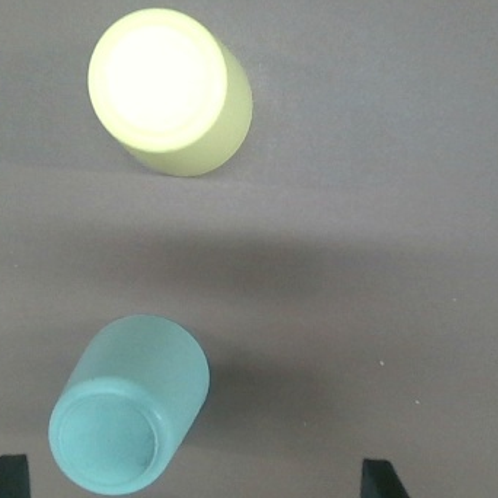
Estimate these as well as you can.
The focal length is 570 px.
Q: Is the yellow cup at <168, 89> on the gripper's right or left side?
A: left
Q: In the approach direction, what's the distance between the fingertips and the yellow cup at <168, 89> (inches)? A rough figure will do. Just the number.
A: 3
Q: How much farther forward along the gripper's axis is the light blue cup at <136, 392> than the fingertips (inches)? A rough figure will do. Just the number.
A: 3
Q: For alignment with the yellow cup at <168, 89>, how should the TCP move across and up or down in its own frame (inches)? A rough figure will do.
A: left by 1; up by 5
